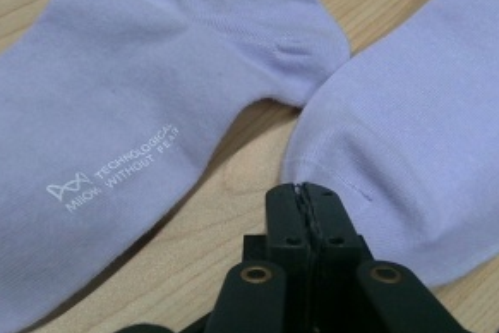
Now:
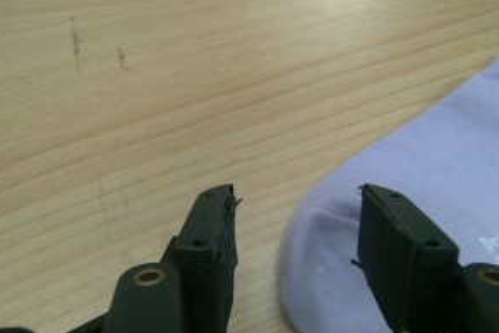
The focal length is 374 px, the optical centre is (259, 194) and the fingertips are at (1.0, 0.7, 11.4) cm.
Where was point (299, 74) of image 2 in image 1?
out of view
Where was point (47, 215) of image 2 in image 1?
out of view
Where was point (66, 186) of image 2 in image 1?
out of view
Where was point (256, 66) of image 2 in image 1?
out of view
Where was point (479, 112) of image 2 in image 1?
[84, 23]
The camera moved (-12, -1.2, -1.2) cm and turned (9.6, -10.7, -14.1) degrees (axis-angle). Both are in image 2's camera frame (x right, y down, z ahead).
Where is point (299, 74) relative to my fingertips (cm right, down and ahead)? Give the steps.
Match in image 1: out of view, so can't triangulate
Depth ≈ 18.0 cm
Right of the camera = (x - centre x) * depth / focal length = (299 - 259) * 18.0 / 374 = 1.9 cm
Down from the camera = (y - centre y) * depth / focal length = (74 - 194) * 18.0 / 374 = -5.8 cm
Offset = (right, down, depth) - fingertips = (1.9, -5.8, 18.0) - (1.0, 0.7, 11.4) = (0.9, -6.5, 6.6) cm
Between the fingers? no
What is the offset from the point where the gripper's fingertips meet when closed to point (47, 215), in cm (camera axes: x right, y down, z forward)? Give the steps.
Match in image 1: out of view, so can't triangulate
Depth ≈ 14.7 cm
Right of the camera = (x - centre x) * depth / focal length = (47 - 259) * 14.7 / 374 = -8.3 cm
Down from the camera = (y - centre y) * depth / focal length = (215 - 194) * 14.7 / 374 = 0.8 cm
Offset = (right, down, depth) - fingertips = (-8.3, 0.8, 14.7) - (1.0, 0.7, 11.4) = (-9.3, 0.1, 3.3) cm
Between the fingers? no
